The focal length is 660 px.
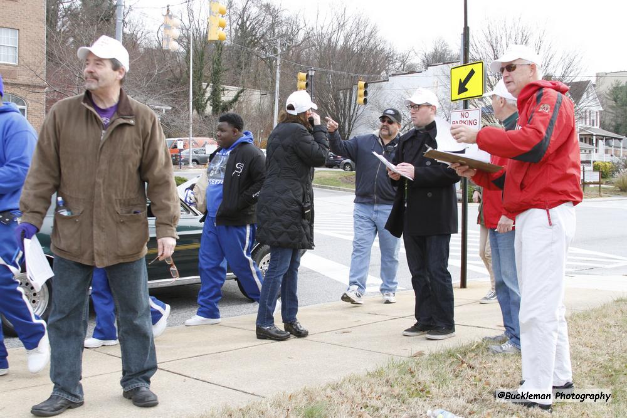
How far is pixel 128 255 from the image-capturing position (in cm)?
388

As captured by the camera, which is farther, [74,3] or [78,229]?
[74,3]

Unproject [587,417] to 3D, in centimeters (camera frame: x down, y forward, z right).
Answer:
(121, 386, 160)

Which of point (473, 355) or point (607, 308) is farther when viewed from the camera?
point (607, 308)

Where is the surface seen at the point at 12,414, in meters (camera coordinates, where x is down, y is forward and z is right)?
(1.19, 3.83, -1.74)

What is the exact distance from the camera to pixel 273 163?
19.1 feet

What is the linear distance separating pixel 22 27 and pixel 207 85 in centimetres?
2120

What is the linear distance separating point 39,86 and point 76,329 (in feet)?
88.8

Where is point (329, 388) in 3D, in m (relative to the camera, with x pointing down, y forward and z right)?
(1.14, 4.21, 0.10)

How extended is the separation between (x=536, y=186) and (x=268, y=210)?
2.46m

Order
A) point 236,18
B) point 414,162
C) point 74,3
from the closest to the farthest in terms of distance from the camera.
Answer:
point 414,162 < point 74,3 < point 236,18

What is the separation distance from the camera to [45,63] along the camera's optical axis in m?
27.2

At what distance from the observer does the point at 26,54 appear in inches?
1264

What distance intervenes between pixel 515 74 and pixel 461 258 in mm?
4971

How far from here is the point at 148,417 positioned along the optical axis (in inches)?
149

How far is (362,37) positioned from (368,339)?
55.4 meters

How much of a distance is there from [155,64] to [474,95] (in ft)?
66.5

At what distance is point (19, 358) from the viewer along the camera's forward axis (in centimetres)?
523

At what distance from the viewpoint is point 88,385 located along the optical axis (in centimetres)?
443

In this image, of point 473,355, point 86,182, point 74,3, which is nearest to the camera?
point 86,182

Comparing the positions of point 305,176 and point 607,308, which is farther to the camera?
point 607,308

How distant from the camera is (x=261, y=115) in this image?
50.6 meters

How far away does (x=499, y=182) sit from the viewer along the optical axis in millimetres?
4680
